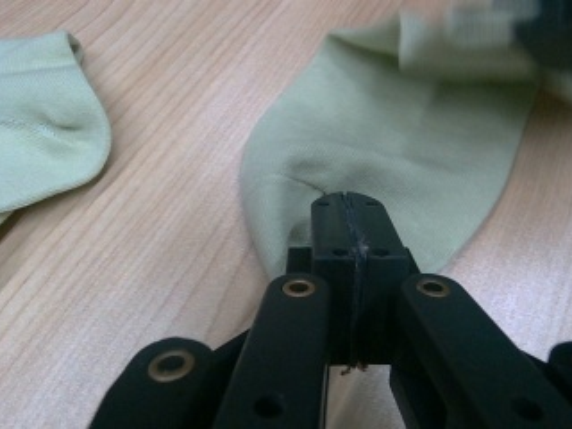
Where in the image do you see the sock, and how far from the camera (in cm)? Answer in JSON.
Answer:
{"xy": [376, 134], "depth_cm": 11.8}

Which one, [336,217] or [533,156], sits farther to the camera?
[533,156]

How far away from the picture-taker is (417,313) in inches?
2.50

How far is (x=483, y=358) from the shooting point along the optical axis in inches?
2.09

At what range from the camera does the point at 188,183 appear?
0.418ft

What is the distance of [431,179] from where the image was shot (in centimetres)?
10.7

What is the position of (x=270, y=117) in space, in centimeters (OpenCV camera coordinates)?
(-0.5, -3.2, 12.8)

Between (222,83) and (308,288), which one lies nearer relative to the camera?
(308,288)

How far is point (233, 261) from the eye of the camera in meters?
0.114

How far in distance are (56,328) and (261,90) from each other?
0.100 meters

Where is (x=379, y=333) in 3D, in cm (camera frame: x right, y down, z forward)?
(1.9, 2.4, 7.7)

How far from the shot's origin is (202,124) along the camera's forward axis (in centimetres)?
13.8

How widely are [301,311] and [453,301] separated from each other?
2.7 cm

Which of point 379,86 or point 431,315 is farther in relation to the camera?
point 379,86

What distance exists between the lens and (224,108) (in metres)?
0.140

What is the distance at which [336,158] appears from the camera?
0.110 metres

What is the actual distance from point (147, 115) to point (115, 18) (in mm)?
57

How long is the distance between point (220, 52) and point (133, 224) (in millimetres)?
76
